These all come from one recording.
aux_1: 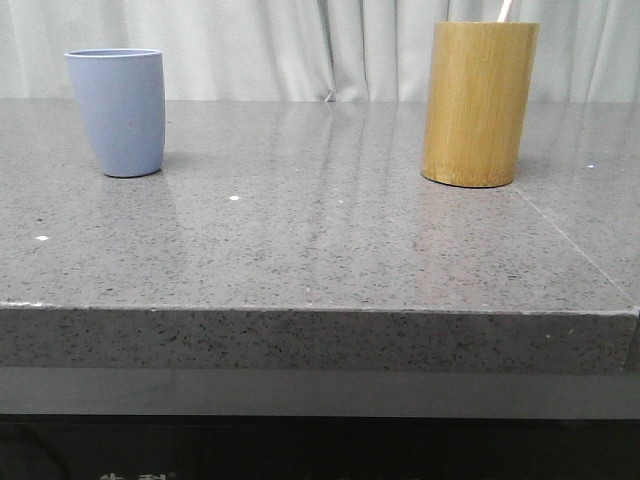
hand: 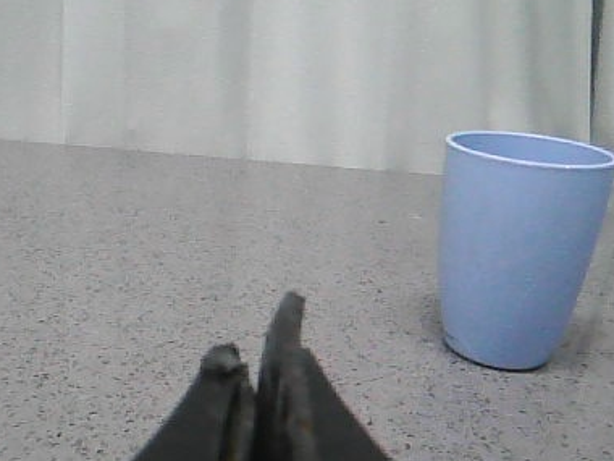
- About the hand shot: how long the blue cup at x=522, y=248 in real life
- Probably 120 millimetres.
